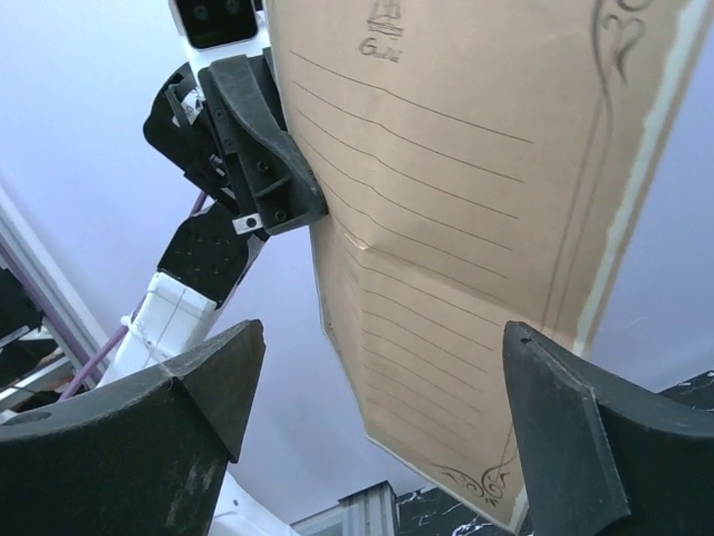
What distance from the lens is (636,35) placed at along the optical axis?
0.338 feet

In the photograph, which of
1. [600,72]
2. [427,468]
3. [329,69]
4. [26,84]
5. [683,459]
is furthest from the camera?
[26,84]

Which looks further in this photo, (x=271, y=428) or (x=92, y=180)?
(x=271, y=428)

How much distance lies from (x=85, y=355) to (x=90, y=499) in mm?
765

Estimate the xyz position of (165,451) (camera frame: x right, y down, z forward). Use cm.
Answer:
(-3.4, 3.3, 9.0)

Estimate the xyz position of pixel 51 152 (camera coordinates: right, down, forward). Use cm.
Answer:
(-41.4, -15.7, 70.0)

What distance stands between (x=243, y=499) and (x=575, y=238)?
0.485 meters

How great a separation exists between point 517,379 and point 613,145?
0.065 m

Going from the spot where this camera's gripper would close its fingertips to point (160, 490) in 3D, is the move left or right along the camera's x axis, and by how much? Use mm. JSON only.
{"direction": "left", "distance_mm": 42}

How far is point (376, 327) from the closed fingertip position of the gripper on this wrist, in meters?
0.066

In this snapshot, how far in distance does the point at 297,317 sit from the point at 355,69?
0.624m

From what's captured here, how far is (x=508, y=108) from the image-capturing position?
130 millimetres

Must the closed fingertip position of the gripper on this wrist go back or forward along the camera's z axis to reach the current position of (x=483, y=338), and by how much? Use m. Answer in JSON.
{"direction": "forward", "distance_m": 0.023}

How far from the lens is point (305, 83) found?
20.2cm

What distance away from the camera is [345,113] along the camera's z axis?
18.0 centimetres

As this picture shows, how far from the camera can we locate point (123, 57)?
2.191 ft

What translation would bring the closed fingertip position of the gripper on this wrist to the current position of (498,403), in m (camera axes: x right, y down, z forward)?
(0.047, 0.033, 0.033)

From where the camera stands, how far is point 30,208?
720 millimetres

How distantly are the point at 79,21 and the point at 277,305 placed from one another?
452mm

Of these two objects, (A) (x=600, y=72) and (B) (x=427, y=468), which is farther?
(B) (x=427, y=468)

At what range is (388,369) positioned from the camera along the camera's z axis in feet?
0.728

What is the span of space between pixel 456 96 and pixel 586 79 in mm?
37

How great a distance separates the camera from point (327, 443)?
83.4cm

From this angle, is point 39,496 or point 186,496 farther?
point 186,496

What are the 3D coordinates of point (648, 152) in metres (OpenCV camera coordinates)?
(0.071, -0.028, 0.111)

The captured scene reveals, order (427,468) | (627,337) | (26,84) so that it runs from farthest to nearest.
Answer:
1. (627,337)
2. (26,84)
3. (427,468)

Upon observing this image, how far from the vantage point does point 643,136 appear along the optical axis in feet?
0.360
